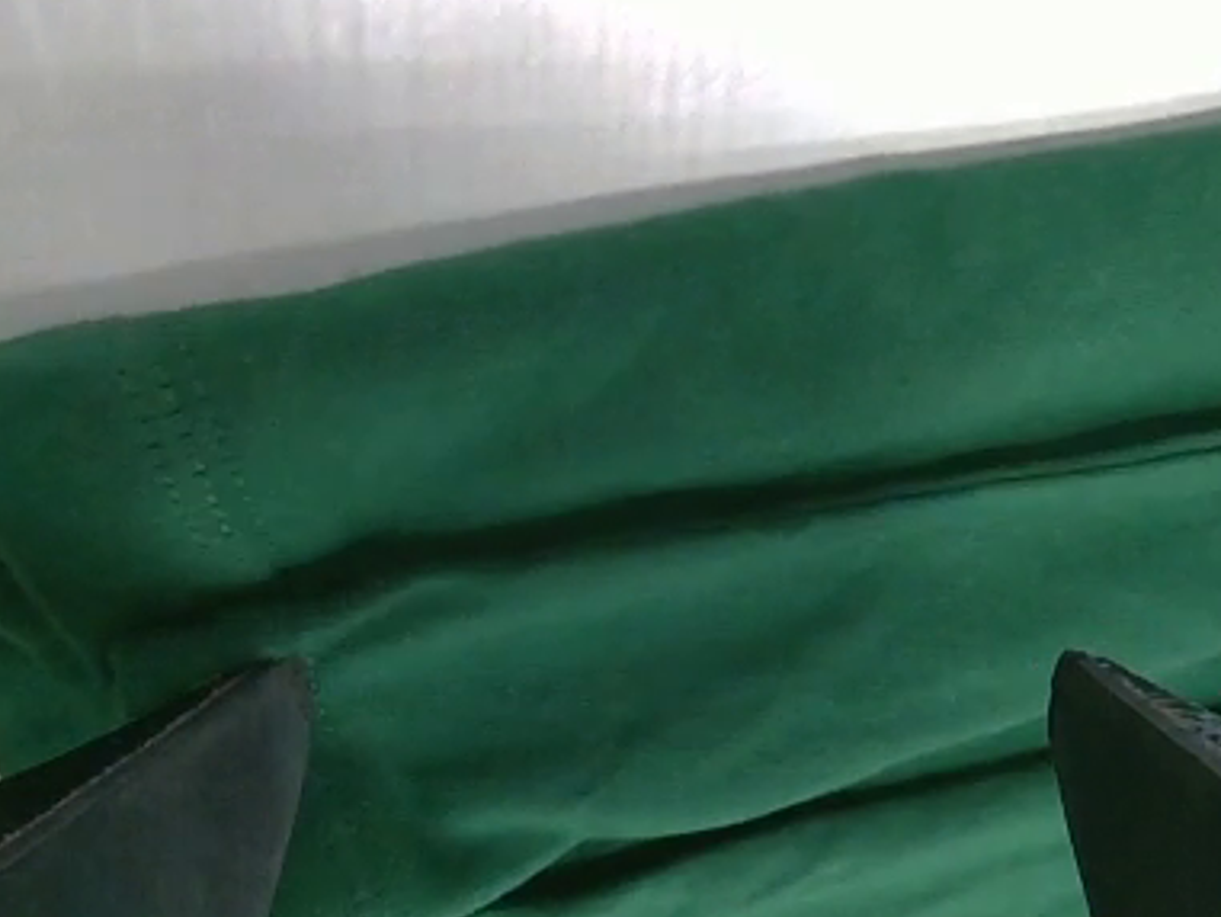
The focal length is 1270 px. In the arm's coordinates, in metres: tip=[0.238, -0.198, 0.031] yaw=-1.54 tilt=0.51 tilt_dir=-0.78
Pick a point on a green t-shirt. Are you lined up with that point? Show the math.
Green t-shirt: pixel (777, 710)
Where the gripper would land: (619, 633)
Offset right in the picture ≈ 0.021 m
Offset up in the picture ≈ -0.018 m
Picture right, in the arm's axes = (cos(yaw), sin(yaw)) = (cos(-1.54), sin(-1.54)) = (0.031, -1.000)
Picture up, in the arm's axes = (-sin(yaw), cos(yaw)) = (1.000, 0.031)
Move = offset right × picture right + offset up × picture up = 0.021 × (0.031, -1.000) + (-0.018) × (1.000, 0.031) = (-0.017, -0.022) m
Target = tip + move = (0.238, -0.198) + (-0.017, -0.022) = (0.221, -0.220) m
Distance to move = √((-0.017)² + (-0.022)²) = 0.028 m
Lined up (within 0.02 m)? 0.028 ≥ 0.02, so no
